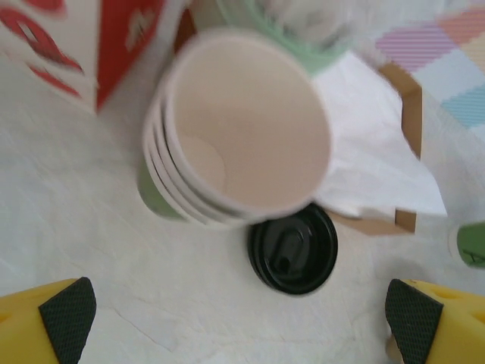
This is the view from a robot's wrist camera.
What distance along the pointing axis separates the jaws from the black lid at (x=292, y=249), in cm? 16.8cm.
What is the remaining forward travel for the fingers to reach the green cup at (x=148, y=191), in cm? 13.0cm.
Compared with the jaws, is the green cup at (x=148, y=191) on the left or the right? Left.
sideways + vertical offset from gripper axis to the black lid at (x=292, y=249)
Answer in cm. Right by 5.3cm, down by 11.7cm.
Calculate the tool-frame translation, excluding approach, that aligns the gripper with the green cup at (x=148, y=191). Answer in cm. Left by 6.7cm, down by 3.1cm.
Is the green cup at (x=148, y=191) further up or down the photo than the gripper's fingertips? Up.
